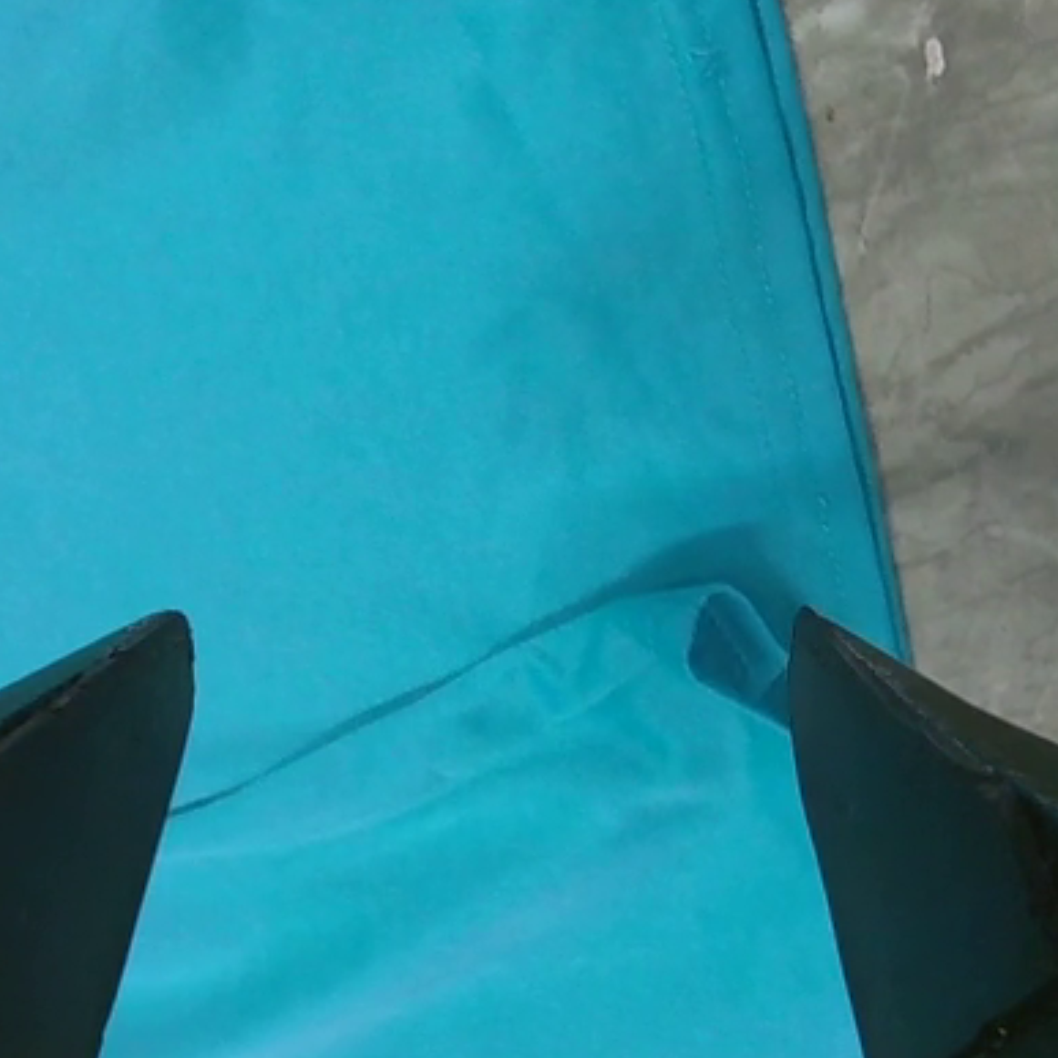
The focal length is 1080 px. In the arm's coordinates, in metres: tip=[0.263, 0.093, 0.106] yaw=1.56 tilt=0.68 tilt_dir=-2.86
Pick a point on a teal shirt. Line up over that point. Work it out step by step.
Teal shirt: at (313, 326)
Going straight down, the gripper lands at: (602, 499)
Offset right in the picture: about -0.067 m
Offset up in the picture: about 0.037 m
Picture right, in the arm's axes = (cos(yaw), sin(yaw)) = (cos(1.56), sin(1.56)) = (0.011, 1.000)
Picture up, in the arm's axes = (-sin(yaw), cos(yaw)) = (-1.000, 0.011)
Move = offset right * picture right + offset up * picture up = -0.067 * (0.011, 1.000) + 0.037 * (-1.000, 0.011) = (-0.038, -0.067) m
New position = tip + move = (0.263, 0.093) + (-0.038, -0.067) = (0.225, 0.026) m
Length of the move = sqrt((-0.038)^2 + (-0.067)^2) = 0.077 m
Lined up to begin with (within 0.02 m)? 0.077 >= 0.02, so no
